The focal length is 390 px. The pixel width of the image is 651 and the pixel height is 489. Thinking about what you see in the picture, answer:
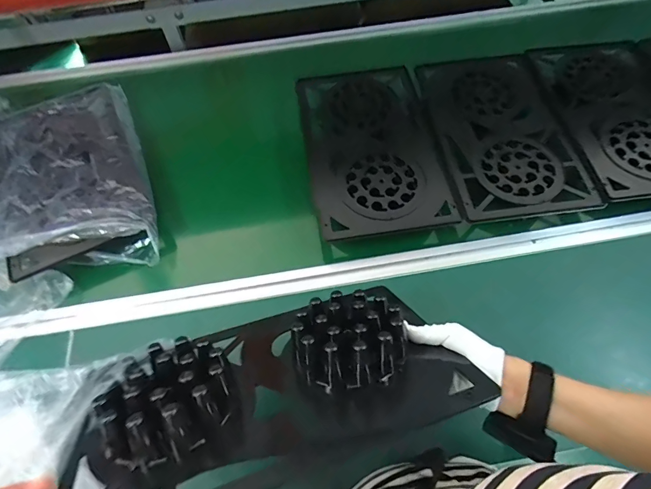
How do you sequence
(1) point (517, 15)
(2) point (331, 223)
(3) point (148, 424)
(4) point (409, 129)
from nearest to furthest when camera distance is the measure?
(3) point (148, 424) → (2) point (331, 223) → (4) point (409, 129) → (1) point (517, 15)

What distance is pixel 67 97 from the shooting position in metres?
0.802

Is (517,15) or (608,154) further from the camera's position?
(517,15)

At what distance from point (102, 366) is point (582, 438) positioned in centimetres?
54.3

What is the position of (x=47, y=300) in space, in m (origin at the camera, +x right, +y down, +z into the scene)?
(-0.456, 0.092, 0.641)

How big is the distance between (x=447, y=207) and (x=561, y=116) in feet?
1.060

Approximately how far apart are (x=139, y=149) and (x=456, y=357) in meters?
0.685

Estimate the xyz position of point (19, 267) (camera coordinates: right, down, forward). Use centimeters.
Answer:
(-51.1, 3.8, 65.2)

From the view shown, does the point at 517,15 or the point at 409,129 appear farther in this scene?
the point at 517,15

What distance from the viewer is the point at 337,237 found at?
0.667m

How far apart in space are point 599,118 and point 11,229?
3.532 feet

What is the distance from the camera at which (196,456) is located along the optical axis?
0.363m

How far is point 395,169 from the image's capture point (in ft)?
2.371

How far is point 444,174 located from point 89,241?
2.072 ft

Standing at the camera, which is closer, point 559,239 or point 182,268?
point 559,239

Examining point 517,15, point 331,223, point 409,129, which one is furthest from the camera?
point 517,15

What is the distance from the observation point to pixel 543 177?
0.697 metres

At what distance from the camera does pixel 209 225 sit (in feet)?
2.562

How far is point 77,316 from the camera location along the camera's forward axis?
650mm

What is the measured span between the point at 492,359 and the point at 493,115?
1.706ft

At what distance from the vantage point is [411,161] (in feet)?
2.375

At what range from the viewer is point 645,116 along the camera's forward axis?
730mm

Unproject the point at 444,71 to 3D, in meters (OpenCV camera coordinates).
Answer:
(0.248, -0.362, 0.818)
